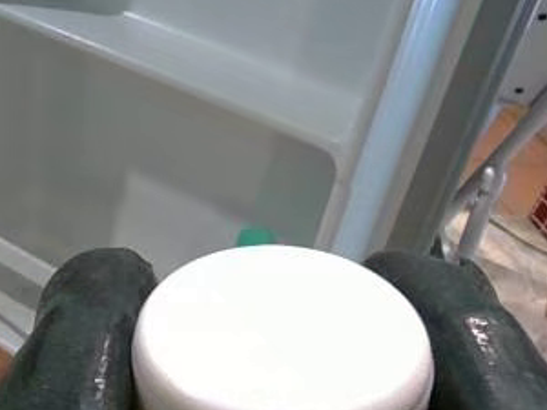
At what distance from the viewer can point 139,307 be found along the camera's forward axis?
0.078 metres

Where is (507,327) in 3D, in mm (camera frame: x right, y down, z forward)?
(23, 12, 77)

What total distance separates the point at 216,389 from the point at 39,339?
0.020m

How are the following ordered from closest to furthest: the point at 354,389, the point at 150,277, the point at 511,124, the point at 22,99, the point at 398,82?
the point at 354,389 < the point at 150,277 < the point at 398,82 < the point at 22,99 < the point at 511,124

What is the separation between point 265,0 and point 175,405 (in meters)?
0.498

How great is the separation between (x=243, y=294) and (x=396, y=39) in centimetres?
38.9

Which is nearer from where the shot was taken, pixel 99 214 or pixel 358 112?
pixel 358 112

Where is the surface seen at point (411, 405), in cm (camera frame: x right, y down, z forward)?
(1.2, 1.8, 6.6)

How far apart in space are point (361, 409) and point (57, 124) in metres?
0.634

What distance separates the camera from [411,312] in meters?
0.075

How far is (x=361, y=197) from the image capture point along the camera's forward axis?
493 mm

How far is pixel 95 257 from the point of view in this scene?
85 millimetres

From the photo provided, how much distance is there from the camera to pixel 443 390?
7.1 centimetres

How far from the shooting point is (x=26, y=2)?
1.864 ft

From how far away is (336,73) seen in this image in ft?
1.739

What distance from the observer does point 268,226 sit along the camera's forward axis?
597 mm

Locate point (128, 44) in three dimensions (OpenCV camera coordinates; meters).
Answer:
(-0.109, -0.119, 0.541)

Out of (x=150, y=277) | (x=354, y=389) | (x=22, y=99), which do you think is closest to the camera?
(x=354, y=389)

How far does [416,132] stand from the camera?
467mm

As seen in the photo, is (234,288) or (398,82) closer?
(234,288)

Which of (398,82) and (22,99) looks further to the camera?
(22,99)

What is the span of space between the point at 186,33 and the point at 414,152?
20.5cm

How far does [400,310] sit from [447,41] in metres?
0.384
